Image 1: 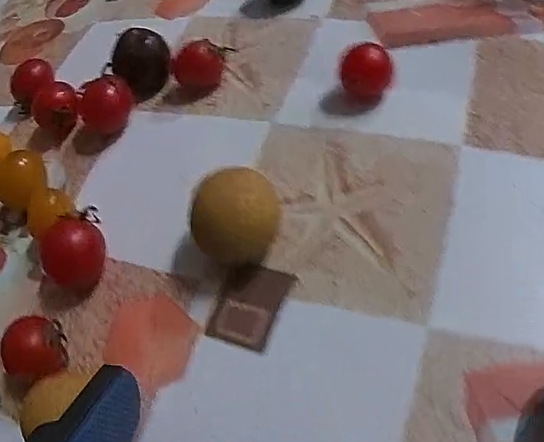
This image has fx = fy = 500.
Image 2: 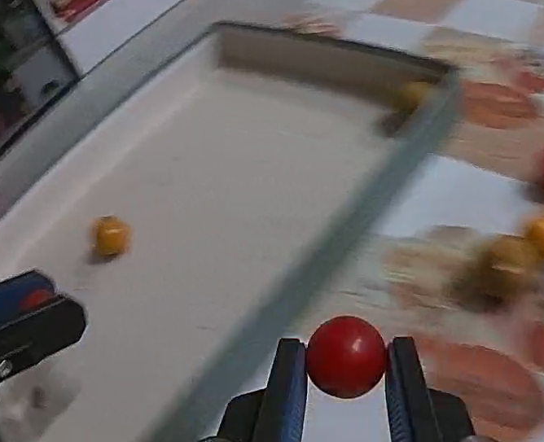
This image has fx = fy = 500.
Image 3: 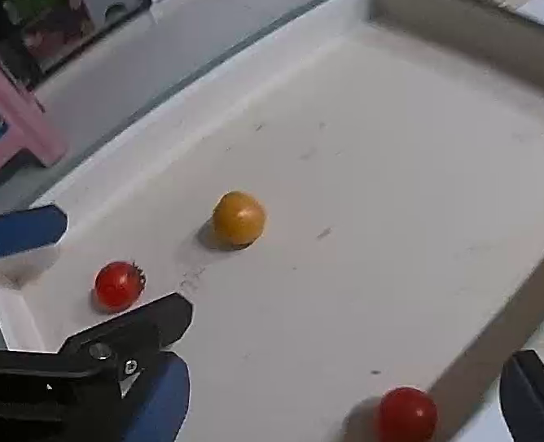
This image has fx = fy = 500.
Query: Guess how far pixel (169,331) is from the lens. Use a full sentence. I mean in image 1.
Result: Pixel (169,331) is at a depth of 14 cm.
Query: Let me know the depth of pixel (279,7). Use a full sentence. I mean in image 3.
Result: Seen from the camera, pixel (279,7) lies at a depth of 144 cm.
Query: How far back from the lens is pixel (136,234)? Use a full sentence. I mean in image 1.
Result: The depth of pixel (136,234) is 16 cm.
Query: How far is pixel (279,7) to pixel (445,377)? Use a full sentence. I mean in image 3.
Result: The real-world distance between pixel (279,7) and pixel (445,377) is approximately 146 cm.
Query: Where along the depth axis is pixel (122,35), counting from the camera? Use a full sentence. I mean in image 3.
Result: Pixel (122,35) lies at roughly 157 cm from the camera.
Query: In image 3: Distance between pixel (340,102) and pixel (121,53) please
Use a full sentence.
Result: The segment joining pixel (340,102) and pixel (121,53) has a length of 145 cm.
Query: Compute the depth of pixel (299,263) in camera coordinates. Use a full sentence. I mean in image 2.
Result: The distance from the camera to pixel (299,263) is 19 cm.
